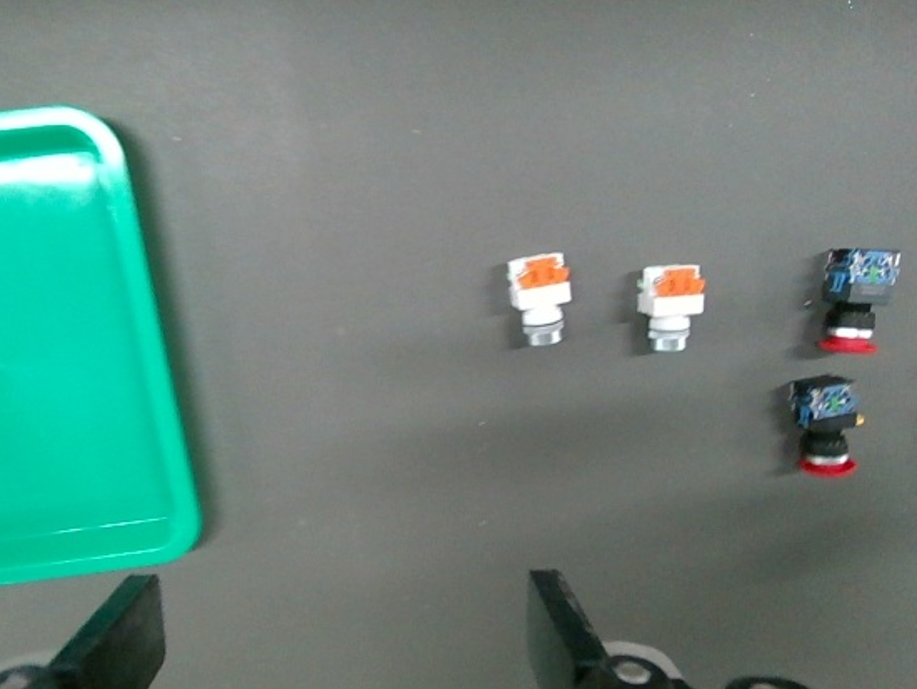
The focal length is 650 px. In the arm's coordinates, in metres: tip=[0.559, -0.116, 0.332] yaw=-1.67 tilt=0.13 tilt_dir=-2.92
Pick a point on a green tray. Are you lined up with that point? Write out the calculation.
Green tray: pixel (19, 452)
Going straight down, the gripper lands at: (356, 360)
Offset right in the image ≈ -0.264 m
Offset up in the image ≈ -0.065 m
Image right, in the arm's axes = (cos(yaw), sin(yaw)) = (cos(-1.67), sin(-1.67)) = (-0.099, -0.995)
Image up, in the arm's axes = (-sin(yaw), cos(yaw)) = (0.995, -0.099)
Move = offset right · image right + offset up · image up = -0.264 · (-0.099, -0.995) + (-0.065) · (0.995, -0.099) = (-0.039, 0.269) m
Target = tip + move = (0.559, -0.116) + (-0.039, 0.269) = (0.520, 0.153) m
Length of the move = √((-0.039)² + 0.269²) = 0.272 m
Lined up (within 0.02 m)? 0.272 ≥ 0.02, so no
